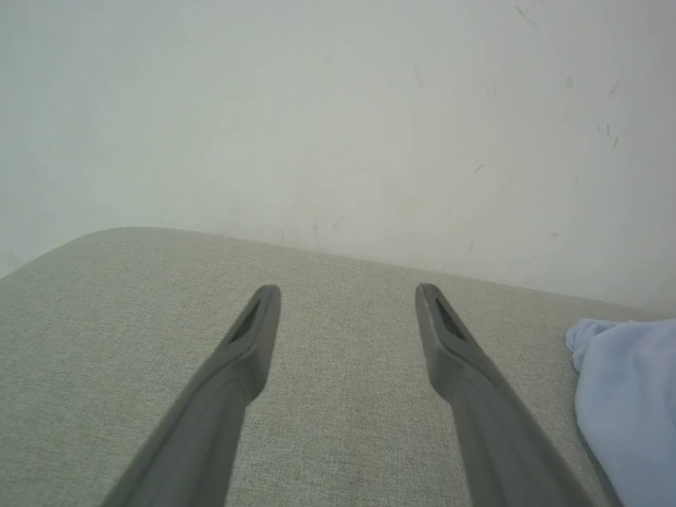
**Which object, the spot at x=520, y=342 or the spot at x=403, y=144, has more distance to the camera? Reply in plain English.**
the spot at x=403, y=144

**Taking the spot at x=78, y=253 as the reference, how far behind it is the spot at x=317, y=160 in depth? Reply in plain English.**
The spot at x=317, y=160 is farther by 14.1cm.

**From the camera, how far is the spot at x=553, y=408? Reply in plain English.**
I'd estimate 24.7cm.

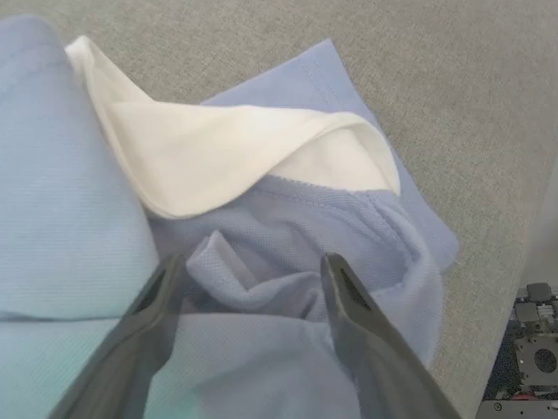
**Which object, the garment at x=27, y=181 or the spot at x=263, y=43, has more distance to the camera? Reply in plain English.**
the spot at x=263, y=43

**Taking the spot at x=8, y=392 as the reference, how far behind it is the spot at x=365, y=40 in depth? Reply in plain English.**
The spot at x=365, y=40 is farther by 14.6cm.

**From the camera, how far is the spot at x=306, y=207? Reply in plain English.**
I'd estimate 15.3cm.

